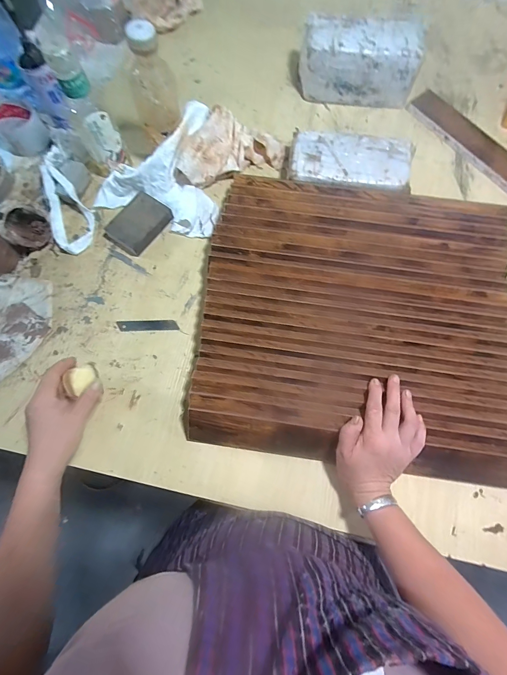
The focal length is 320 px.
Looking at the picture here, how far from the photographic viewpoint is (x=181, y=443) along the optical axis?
18.94 inches

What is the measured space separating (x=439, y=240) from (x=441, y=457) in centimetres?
33.4

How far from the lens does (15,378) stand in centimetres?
50.7

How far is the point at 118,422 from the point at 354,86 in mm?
752

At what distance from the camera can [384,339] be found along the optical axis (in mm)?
470

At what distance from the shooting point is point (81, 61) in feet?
2.323

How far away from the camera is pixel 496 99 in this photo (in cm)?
68.0

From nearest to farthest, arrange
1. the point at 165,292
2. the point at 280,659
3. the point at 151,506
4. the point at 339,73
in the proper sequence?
the point at 280,659
the point at 165,292
the point at 339,73
the point at 151,506

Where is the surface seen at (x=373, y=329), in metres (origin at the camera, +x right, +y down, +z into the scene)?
(0.176, -0.012, 0.474)

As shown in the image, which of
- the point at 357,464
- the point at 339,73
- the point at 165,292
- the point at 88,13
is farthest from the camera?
the point at 88,13

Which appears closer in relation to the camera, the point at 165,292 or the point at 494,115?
the point at 165,292

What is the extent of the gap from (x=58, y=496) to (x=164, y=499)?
101.1 centimetres

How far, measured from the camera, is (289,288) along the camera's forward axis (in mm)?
496

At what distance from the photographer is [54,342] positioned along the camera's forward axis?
1.723 feet

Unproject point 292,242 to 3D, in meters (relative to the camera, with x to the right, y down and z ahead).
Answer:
(0.063, -0.152, 0.518)

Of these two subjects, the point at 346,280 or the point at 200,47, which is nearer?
the point at 346,280

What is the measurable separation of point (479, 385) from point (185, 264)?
48.9 cm

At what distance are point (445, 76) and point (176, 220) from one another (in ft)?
2.158

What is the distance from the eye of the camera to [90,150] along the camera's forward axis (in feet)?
1.813

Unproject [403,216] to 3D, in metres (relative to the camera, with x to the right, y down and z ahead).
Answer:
(0.249, -0.200, 0.536)

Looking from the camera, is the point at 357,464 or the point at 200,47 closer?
the point at 357,464

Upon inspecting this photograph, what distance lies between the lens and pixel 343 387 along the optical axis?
0.450 meters

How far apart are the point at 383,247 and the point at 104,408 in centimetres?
50.5
